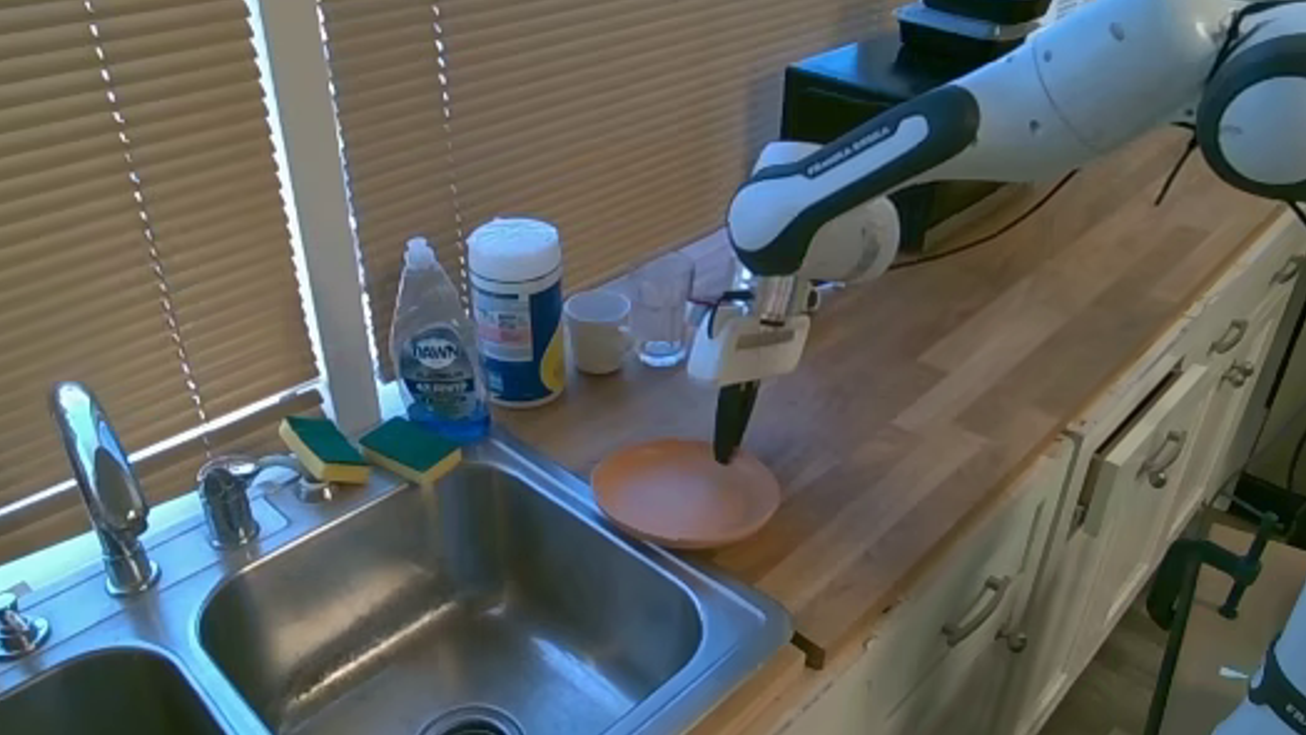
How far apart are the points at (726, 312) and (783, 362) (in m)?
0.149
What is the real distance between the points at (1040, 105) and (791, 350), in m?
0.431
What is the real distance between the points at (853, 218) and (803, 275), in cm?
6.9
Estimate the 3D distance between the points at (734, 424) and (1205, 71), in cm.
54.9
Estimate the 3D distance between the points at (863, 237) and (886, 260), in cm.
4.5
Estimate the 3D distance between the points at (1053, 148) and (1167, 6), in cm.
12.3
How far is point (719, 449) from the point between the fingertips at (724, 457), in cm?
1.4
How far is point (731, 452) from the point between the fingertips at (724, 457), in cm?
1.7
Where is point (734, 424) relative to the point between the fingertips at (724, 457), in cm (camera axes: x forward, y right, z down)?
-2.9, 0.7, -3.8
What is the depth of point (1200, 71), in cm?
70.0
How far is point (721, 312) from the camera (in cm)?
100.2
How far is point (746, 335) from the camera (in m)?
1.034
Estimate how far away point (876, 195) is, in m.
0.837
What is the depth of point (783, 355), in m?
1.116
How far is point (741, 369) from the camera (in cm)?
104.2
